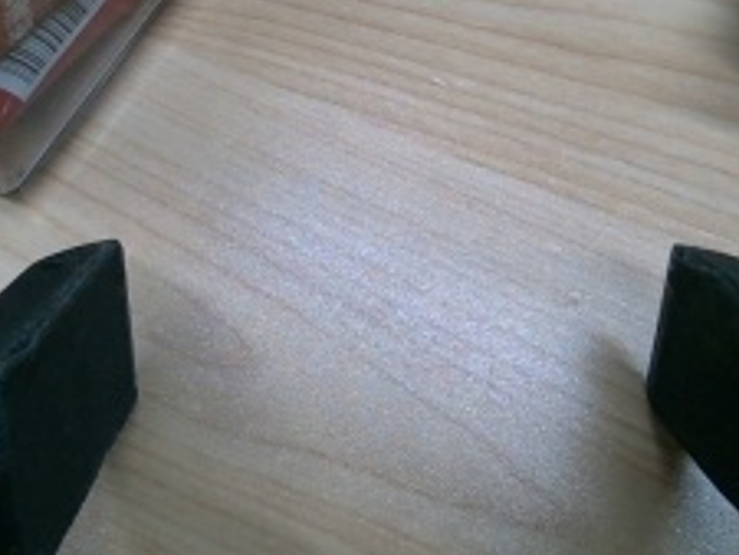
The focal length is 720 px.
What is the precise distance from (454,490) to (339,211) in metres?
0.047

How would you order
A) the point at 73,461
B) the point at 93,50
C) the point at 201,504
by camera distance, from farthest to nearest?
1. the point at 93,50
2. the point at 201,504
3. the point at 73,461

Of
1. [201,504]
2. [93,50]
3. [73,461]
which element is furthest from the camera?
[93,50]

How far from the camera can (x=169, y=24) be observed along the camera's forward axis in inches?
5.21

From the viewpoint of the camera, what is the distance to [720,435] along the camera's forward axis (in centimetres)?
8.0

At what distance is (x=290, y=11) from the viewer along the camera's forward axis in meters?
0.136

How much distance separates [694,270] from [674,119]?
0.056 meters

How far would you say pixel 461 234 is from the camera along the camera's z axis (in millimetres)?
116

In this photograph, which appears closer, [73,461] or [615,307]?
[73,461]

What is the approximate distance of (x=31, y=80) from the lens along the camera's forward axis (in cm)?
10.6

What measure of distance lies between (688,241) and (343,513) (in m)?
0.070

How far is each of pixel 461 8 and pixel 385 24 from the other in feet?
0.051

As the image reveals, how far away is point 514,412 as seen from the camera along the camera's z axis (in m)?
0.103

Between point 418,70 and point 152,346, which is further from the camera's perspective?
point 418,70

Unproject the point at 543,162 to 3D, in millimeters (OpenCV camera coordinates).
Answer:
(30, -20, 123)

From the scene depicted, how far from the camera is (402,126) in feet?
0.410

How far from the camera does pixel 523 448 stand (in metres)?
0.101

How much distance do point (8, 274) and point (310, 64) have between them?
64 mm

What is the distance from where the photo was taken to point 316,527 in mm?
95

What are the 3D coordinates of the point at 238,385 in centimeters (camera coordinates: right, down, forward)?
(-1.9, 1.6, 10.3)

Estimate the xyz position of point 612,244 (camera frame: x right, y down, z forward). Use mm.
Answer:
(39, -5, 117)

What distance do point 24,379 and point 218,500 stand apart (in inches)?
1.60
